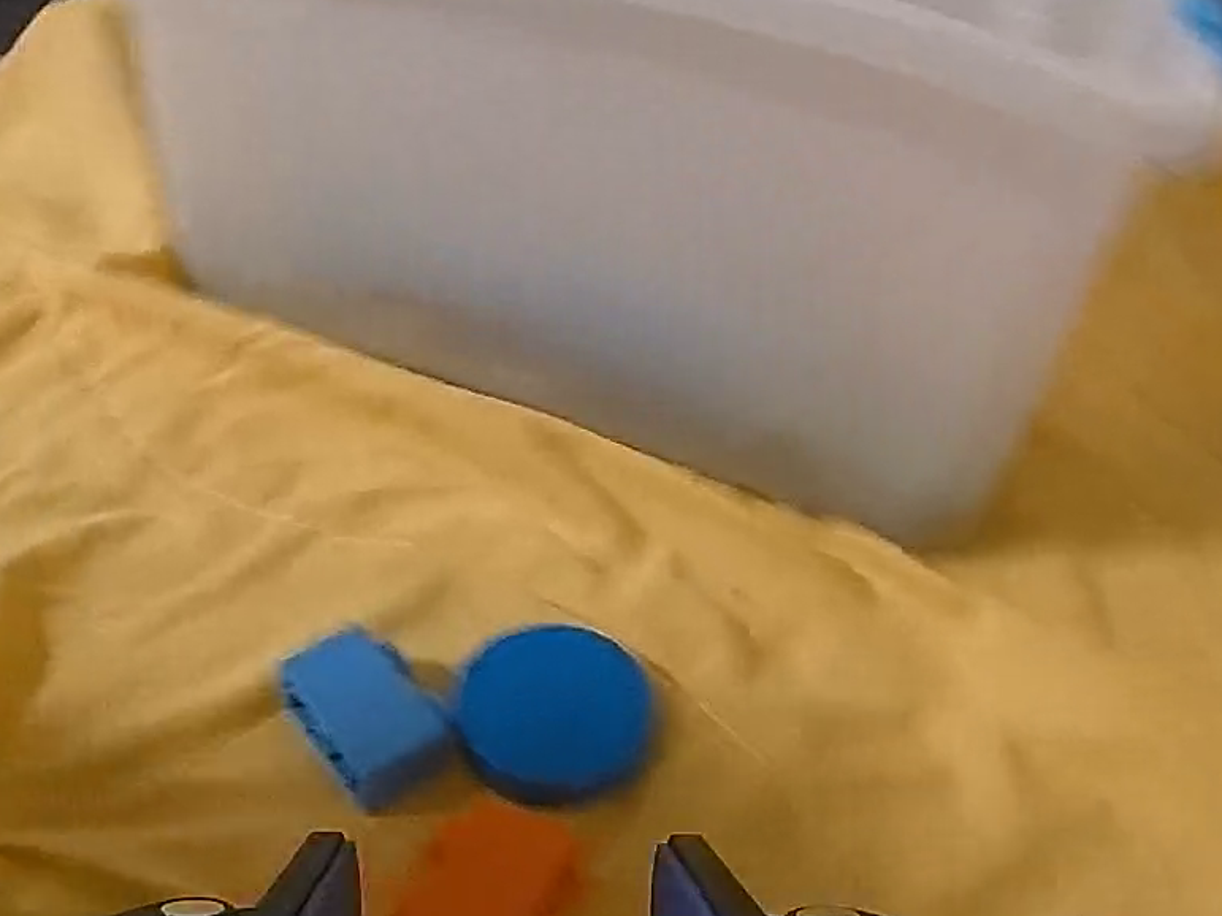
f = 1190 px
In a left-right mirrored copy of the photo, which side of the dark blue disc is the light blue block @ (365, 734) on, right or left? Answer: right
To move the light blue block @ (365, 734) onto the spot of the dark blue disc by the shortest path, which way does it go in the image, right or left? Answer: right
